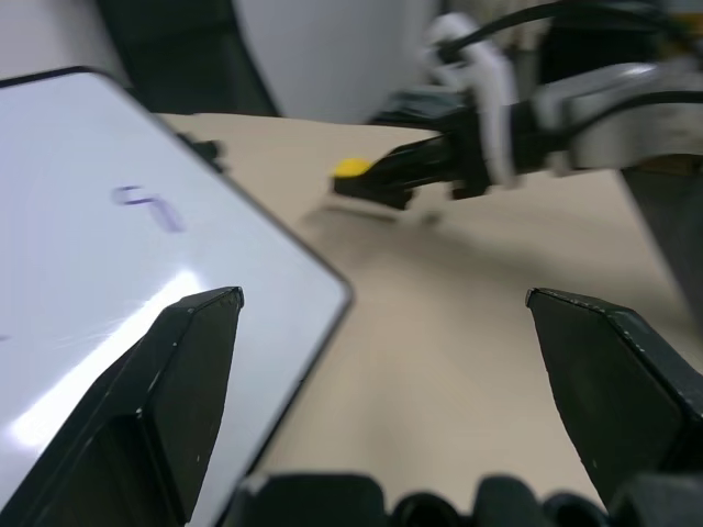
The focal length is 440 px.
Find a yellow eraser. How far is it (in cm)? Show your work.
Pixel: (349, 167)
Opposite edges: (336, 167), (369, 167)
Span in the image = 369 - 336 = 33 px
True span ≈ 2.6 cm
Distance = focal length · true span / span in the image = 440 · 2.6 / 33 = 34.7 cm
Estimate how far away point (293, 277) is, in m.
0.233
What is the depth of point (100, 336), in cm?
16.3
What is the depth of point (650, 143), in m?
0.235
